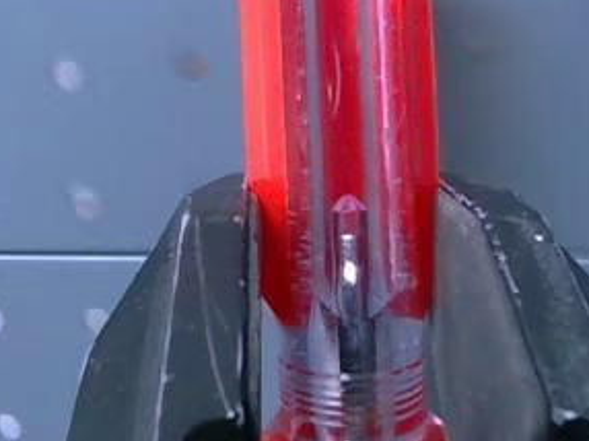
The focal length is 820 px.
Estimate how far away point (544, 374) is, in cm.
6.5
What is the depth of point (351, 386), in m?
0.094
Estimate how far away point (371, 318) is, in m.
0.093
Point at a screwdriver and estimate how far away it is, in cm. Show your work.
Location: (340, 116)
Opposite edges: (248, 183), (437, 176)
Apparent size = sqrt((437 - 248)^2 + (183 - 176)^2) = 189 px
Actual size: about 2.2 cm
Depth = focal length * actual size / apparent size = 820 * 2.2 / 189 = 9.5 cm
